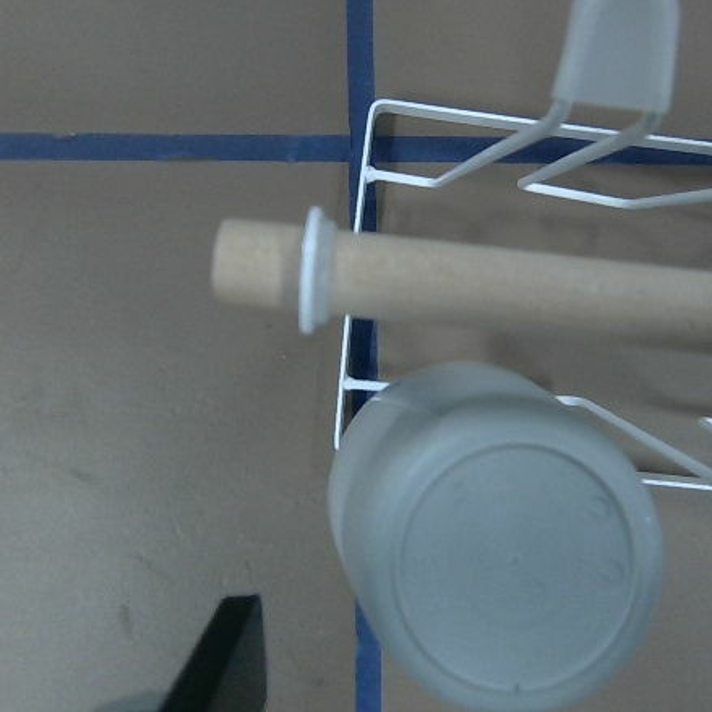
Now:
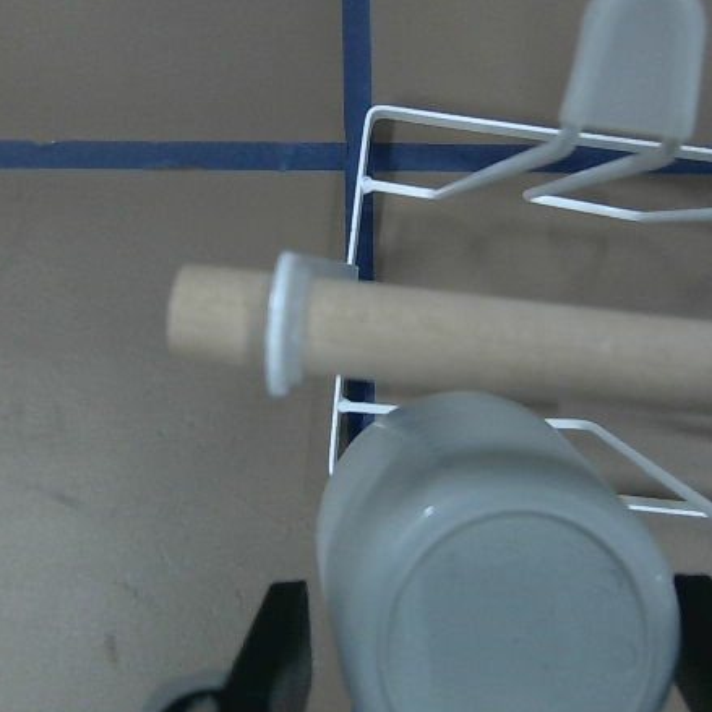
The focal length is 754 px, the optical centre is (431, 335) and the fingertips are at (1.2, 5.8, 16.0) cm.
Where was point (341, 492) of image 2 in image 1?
[353, 449]
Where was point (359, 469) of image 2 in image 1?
[368, 428]
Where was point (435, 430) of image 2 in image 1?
[438, 387]
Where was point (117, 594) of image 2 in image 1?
[131, 566]
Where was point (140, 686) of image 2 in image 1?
[153, 656]
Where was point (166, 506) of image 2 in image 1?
[178, 482]
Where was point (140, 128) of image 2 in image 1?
[154, 122]
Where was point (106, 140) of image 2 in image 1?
[121, 132]
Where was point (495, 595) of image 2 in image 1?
[495, 520]
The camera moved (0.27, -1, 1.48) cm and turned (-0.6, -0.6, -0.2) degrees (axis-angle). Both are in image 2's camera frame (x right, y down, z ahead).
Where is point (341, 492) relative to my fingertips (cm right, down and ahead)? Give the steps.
In image 1: (353, 449)
Lens distortion: small
Without the rotation = (353, 449) rotated by (0.6, 0.6, 0.2) degrees = (361, 441)
Shift in y = 441 − 492 = -51 px
Pixels from centre = 441 − 335 = 106 px
Depth = (focal length × move down − pixels from centre × move ahead) ÷ shift = (754 × (-1) − 106 × 1.48) ÷ (-51) = (-754 − 156.88) ÷ (-51) = -910.88 ÷ (-51) = 17.9 cm
Right of the camera = (x − centre x) × depth ÷ focal length = (341 − 431) × 17.9 ÷ 754 = -2.1 cm
Down from the camera = (y − centre y) × depth ÷ focal length = (492 − 335) × 17.9 ÷ 754 = 3.7 cm
Offset = (right, down, depth) − fingertips = (-2.1, 3.7, 17.9) − (1.2, 5.8, 16.0) = (-3.3, -2.1, 1.9) cm
Between the fingers? no
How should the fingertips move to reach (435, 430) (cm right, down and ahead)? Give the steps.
In image 1: (438, 387)
Lens distortion: small
Without the rotation = (438, 387) rotated by (0.6, 0.6, 0.2) degrees = (446, 379)
Shift in y = 379 − 430 = -51 px
Pixels from centre = 379 − 335 = 44 px
Depth = (focal length × move down − pixels from centre × move ahead) ÷ shift = (754 × (-1) − 44 × 1.48) ÷ (-51) = (-754 − 65.12) ÷ (-51) = -819.12 ÷ (-51) = 16.1 cm
Right of the camera = (x − centre x) × depth ÷ focal length = (435 − 431) × 16.1 ÷ 754 = 0.1 cm
Down from the camera = (y − centre y) × depth ÷ focal length = (430 − 335) × 16.1 ÷ 754 = 2.0 cm
Offset = (right, down, depth) − fingertips = (0.1, 2.0, 16.1) − (1.2, 5.8, 16.0) = (-1.1, -3.8, 0.1) cm
Between the fingers? no
